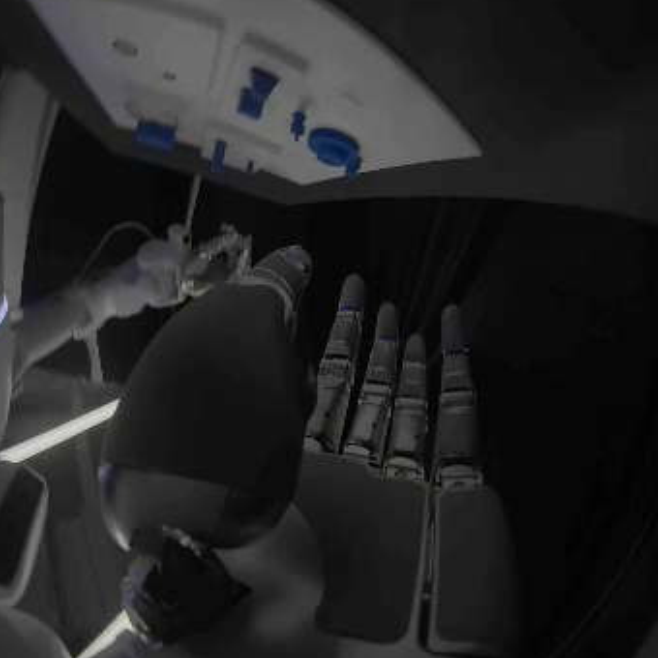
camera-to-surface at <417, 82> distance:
150 mm
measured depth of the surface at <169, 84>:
186 mm
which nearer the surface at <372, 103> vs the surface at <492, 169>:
The surface at <372, 103>
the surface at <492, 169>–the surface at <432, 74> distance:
132 mm
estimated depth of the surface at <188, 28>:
111 mm
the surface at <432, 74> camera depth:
144 mm
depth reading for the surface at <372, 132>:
241 mm
